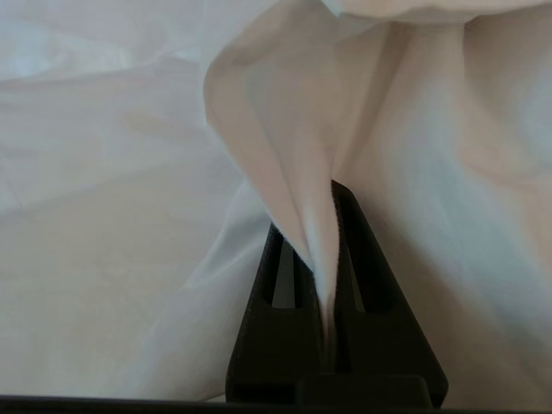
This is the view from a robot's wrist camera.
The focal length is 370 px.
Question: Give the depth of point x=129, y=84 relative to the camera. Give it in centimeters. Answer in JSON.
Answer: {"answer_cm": 17.5}

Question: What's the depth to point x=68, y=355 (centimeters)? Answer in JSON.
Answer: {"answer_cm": 12.4}

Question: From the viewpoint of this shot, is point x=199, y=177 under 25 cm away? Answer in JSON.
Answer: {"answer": true}

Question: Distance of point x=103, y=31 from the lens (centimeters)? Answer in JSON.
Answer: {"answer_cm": 18.9}

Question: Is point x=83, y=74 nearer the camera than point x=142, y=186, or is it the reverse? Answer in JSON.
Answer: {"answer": "point x=142, y=186"}

